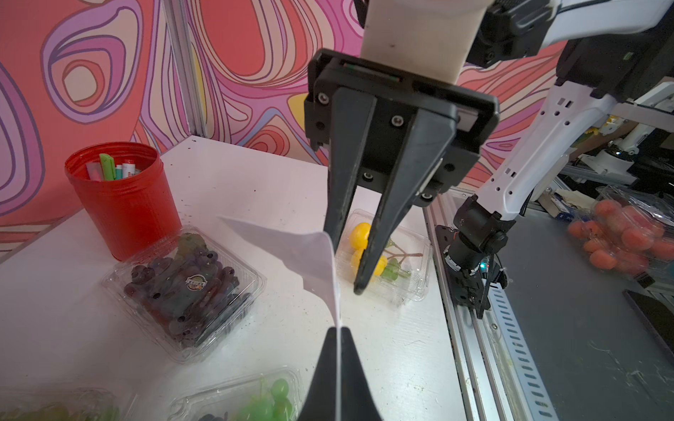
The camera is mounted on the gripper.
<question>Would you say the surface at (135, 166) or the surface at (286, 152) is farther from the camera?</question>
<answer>The surface at (286, 152).</answer>
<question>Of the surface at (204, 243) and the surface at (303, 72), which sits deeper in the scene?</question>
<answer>The surface at (303, 72).</answer>
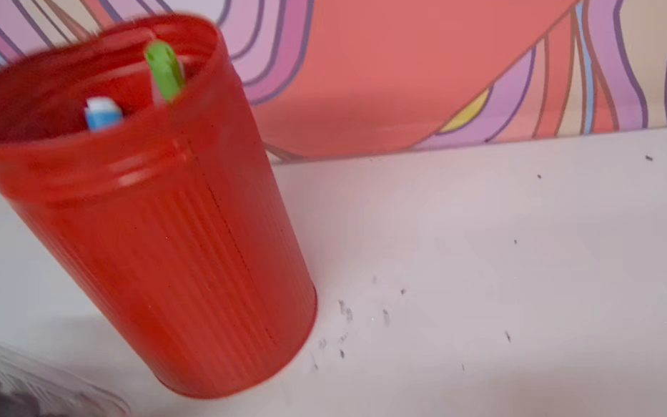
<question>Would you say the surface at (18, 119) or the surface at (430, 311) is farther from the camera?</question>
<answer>The surface at (430, 311).</answer>
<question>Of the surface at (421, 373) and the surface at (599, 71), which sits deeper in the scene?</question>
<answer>The surface at (599, 71).</answer>
